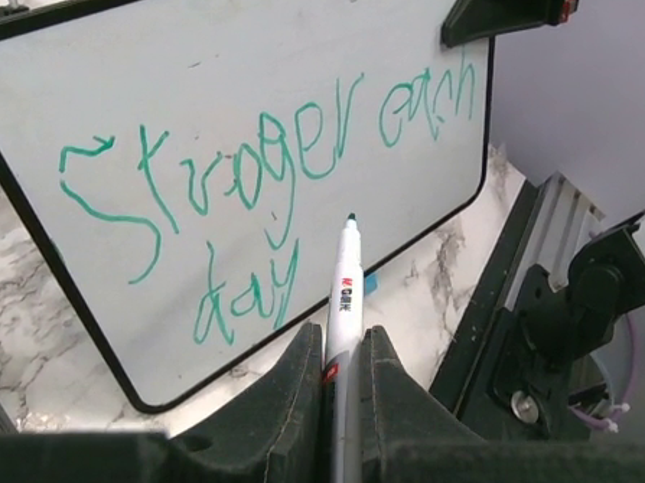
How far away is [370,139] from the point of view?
0.337 metres

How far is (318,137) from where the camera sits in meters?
0.309

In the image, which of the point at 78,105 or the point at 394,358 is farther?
the point at 78,105

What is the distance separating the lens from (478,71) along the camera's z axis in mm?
378

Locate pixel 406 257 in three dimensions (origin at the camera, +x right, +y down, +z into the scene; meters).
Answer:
(0.076, 0.015, 0.505)

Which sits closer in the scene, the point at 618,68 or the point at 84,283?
the point at 84,283

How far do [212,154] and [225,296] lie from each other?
83 millimetres

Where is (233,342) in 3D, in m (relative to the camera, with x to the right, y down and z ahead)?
(-0.052, 0.059, 0.334)

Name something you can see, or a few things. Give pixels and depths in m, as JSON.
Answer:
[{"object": "white marker", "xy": [344, 348], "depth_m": 0.136}]

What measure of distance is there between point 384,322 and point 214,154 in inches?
8.96

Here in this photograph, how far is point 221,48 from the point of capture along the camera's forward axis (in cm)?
25.2

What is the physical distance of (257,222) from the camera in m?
0.307

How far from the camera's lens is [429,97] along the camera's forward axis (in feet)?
1.166

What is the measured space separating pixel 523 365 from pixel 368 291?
0.164 m

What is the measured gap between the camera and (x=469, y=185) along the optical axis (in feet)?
1.421

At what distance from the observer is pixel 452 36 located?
1.105ft

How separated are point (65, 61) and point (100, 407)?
18.2 centimetres

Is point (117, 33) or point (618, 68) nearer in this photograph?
point (117, 33)
